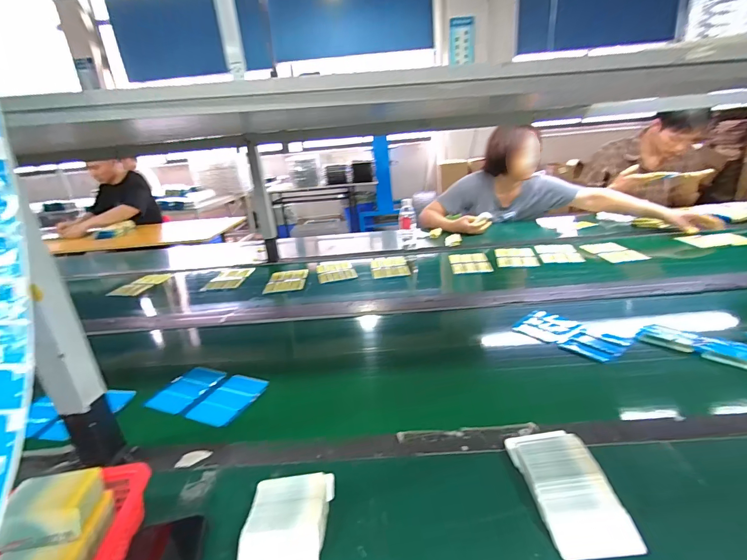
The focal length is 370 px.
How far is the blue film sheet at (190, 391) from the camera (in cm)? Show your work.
Edge pixels: (145, 405), (226, 374)
Physical size ≈ 16.3 cm
Size in the image = √((226 − 145)² + (405 − 374)²) = 87 px
Depth = focal length × physical size / size in the image = 370 × 16.3 / 87 = 69.3 cm
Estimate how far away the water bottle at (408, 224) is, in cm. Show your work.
Edge pixels: (406, 198), (408, 249)
Physical size ≈ 20.6 cm
Size in the image = √((408 − 406)² + (249 − 198)²) = 51 px
Depth = focal length × physical size / size in the image = 370 × 20.6 / 51 = 149.5 cm
